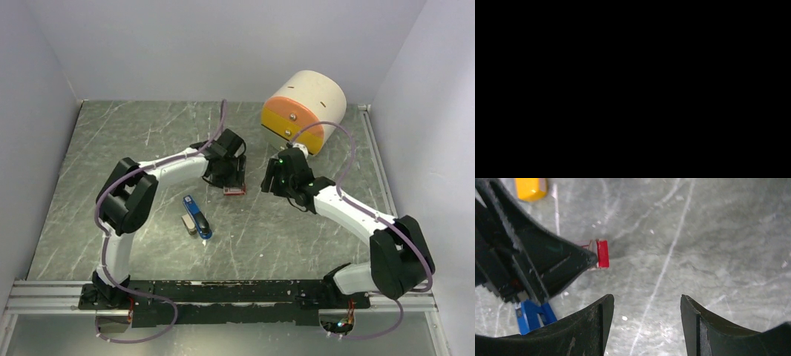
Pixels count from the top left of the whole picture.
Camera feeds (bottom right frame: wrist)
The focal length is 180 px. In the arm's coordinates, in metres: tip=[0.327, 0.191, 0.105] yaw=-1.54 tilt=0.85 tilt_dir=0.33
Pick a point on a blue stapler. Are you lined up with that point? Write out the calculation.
Blue stapler: pixel (533, 317)
Spot straight below the gripper: (673, 286)
Gap right in the picture ≈ -0.218 m
Gap up in the picture ≈ -0.053 m
Picture right, in the arm's axes = (cos(yaw), sin(yaw)) = (cos(-1.54), sin(-1.54)) = (0.031, -1.000)
Picture up, in the arm's axes = (-sin(yaw), cos(yaw)) = (1.000, 0.031)
Move = gap right × picture right + gap up × picture up = -0.218 × (0.031, -1.000) + (-0.053) × (1.000, 0.031) = (-0.060, 0.216) m
Target = tip + move = (0.327, 0.191) + (-0.060, 0.216) = (0.267, 0.407) m
Length of the move = √((-0.060)² + 0.216²) = 0.224 m
Lined up (within 0.02 m)? 0.224 ≥ 0.02, so no
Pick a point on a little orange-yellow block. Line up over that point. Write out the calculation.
Little orange-yellow block: pixel (530, 187)
Spot straight below the gripper: (673, 286)
Gap right in the picture ≈ -0.217 m
Gap up in the picture ≈ 0.149 m
Picture right, in the arm's axes = (cos(yaw), sin(yaw)) = (cos(-1.54), sin(-1.54)) = (0.031, -1.000)
Picture up, in the arm's axes = (-sin(yaw), cos(yaw)) = (1.000, 0.031)
Move = gap right × picture right + gap up × picture up = -0.217 × (0.031, -1.000) + 0.149 × (1.000, 0.031) = (0.142, 0.222) m
Target = tip + move = (0.327, 0.191) + (0.142, 0.222) = (0.469, 0.413) m
Length of the move = √(0.142² + 0.222²) = 0.264 m
Lined up already (within 0.02 m)? 0.264 ≥ 0.02, so no
